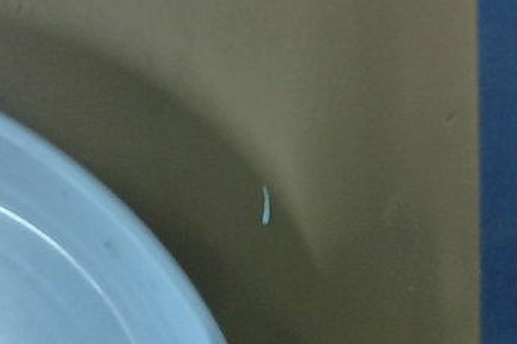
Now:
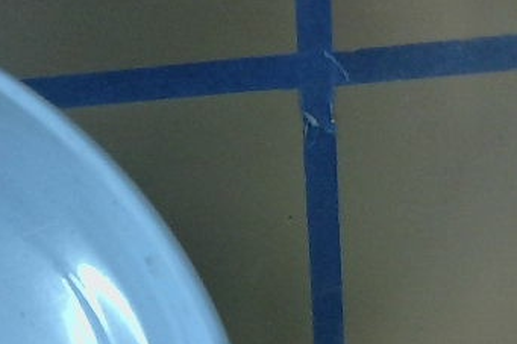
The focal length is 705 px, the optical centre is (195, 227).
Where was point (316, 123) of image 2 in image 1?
out of view
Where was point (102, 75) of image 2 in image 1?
out of view
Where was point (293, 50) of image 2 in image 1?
out of view
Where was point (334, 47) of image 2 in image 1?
out of view
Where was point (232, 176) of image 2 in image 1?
[359, 51]
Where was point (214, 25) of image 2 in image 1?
out of view
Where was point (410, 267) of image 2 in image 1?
out of view
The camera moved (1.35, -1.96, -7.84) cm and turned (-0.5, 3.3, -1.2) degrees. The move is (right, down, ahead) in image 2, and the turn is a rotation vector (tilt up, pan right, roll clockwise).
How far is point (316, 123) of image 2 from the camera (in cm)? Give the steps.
Match in image 1: out of view, so can't triangulate
Estimated depth ≈ 21.0 cm
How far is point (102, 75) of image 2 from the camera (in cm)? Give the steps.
Match in image 1: out of view, so can't triangulate
Estimated depth ≈ 21.2 cm
